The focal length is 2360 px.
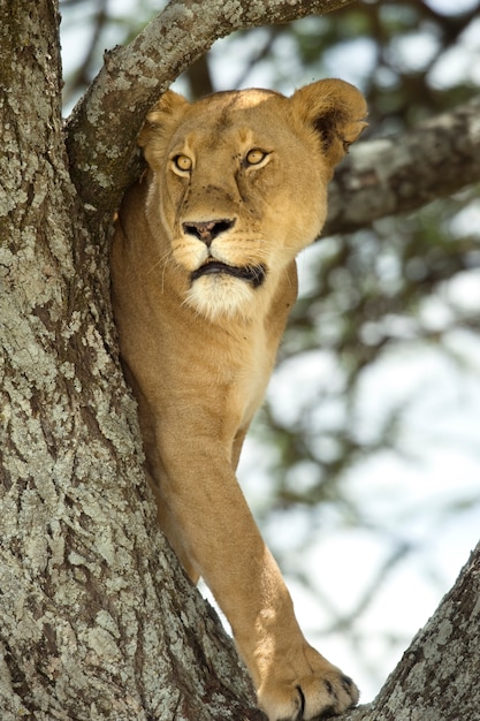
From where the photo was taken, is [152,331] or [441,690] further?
[152,331]

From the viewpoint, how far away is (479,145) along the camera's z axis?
448 inches

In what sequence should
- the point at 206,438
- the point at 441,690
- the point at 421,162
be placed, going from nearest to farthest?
the point at 441,690 → the point at 206,438 → the point at 421,162

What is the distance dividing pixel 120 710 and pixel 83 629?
0.76 ft

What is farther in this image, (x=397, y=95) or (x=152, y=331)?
(x=397, y=95)

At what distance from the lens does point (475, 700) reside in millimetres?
5066

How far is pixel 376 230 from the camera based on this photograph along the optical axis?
45.4 ft

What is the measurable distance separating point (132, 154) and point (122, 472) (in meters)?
1.08

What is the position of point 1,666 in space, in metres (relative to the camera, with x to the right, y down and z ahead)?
(-0.61, 0.78, 6.01)

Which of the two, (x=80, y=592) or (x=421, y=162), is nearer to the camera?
(x=80, y=592)

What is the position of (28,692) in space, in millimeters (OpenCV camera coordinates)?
(-542, 850, 6051)

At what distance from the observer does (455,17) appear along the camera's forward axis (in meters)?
12.8

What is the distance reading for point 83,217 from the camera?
6.80 metres

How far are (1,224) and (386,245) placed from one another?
8.00 meters

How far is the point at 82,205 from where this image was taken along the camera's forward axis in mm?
6859

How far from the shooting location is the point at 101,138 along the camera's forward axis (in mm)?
6762

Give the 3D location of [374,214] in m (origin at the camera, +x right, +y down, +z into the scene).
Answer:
(0.63, -0.68, 11.09)

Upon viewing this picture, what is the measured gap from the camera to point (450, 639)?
17.5ft

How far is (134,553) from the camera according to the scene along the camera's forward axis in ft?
21.1

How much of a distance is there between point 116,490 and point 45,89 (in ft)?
3.60

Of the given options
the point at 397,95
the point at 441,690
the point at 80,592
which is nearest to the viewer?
the point at 441,690

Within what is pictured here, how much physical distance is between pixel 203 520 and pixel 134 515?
2.93ft

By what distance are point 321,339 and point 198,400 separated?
6.72 meters
